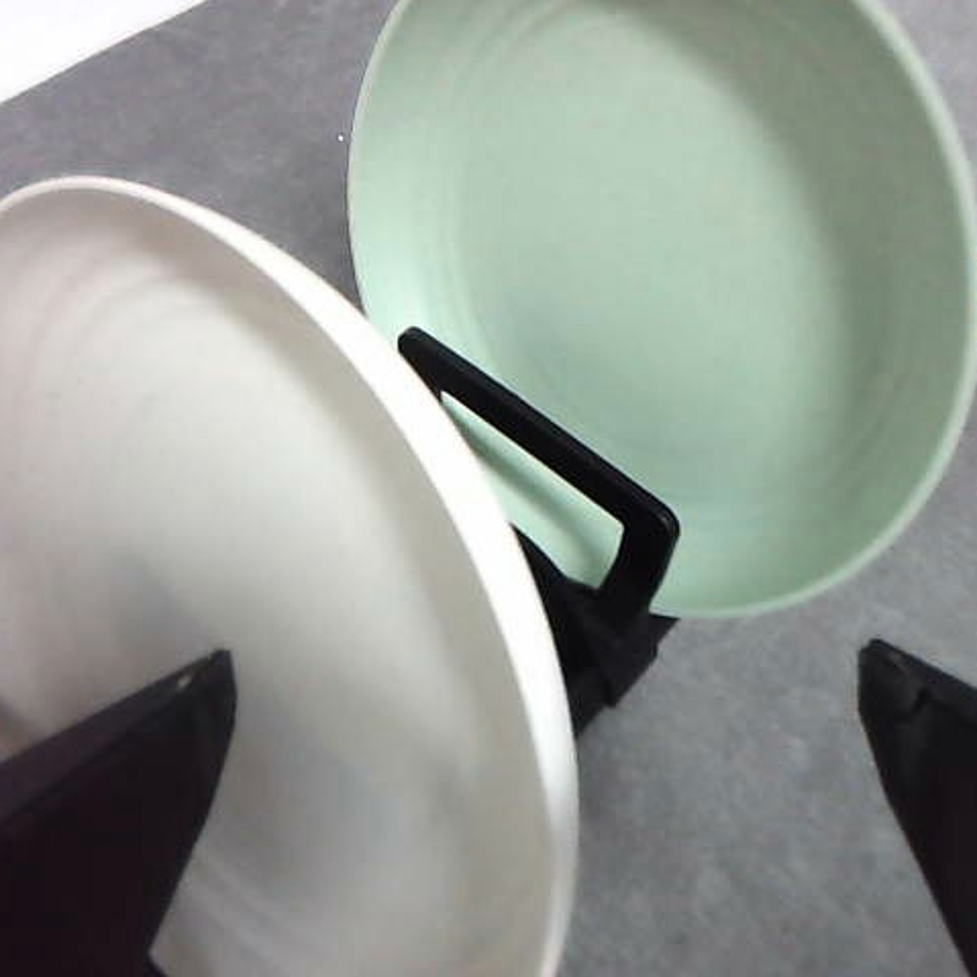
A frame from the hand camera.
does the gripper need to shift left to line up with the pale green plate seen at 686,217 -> no
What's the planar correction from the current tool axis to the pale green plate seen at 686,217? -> right by 0.037m, up by 0.053m
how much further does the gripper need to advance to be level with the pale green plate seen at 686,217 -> around 0.149m
